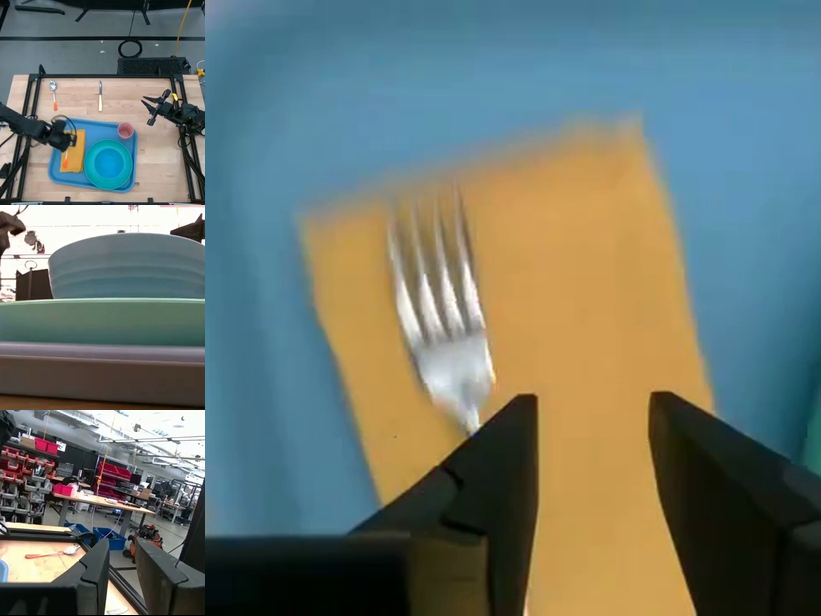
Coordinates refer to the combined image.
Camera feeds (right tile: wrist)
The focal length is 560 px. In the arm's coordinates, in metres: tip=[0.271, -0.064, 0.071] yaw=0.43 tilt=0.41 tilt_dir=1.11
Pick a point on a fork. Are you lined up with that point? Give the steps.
Fork: at (440, 325)
Going straight down, the gripper lands at: (494, 350)
Offset right in the image ~ -0.018 m
Offset up in the image ~ 0.009 m
Image right, in the arm's axes = (cos(yaw), sin(yaw)) = (cos(0.43), sin(0.43)) = (0.909, 0.417)
Image up, in the arm's axes = (-sin(yaw), cos(yaw)) = (-0.417, 0.909)
Move = offset right * image right + offset up * image up = -0.018 * (0.909, 0.417) + 0.009 * (-0.417, 0.909) = (-0.020, 0.001) m
Goal = tip + move = (0.271, -0.064) + (-0.020, 0.001) = (0.251, -0.063) m
Length of the move = sqrt((-0.020)**2 + 0.001**2) = 0.02002 m
Lined up (within 0.02 m)? 0.02002 >= 0.02, so no
